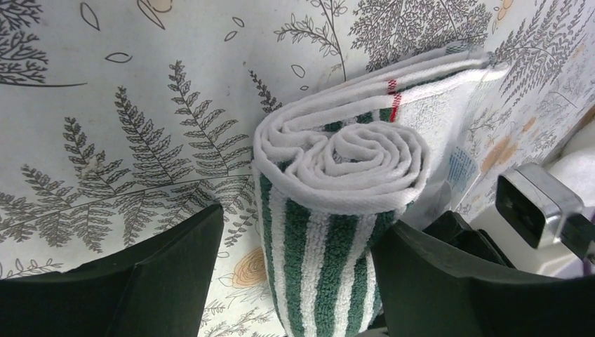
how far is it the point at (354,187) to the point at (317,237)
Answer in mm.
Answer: 27 mm.
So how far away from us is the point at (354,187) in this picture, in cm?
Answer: 11.1 cm.
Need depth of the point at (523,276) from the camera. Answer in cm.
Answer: 6.8 cm.
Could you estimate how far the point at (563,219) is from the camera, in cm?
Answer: 17.4 cm.
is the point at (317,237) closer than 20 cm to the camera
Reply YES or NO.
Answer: YES.
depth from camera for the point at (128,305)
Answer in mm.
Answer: 68 mm.
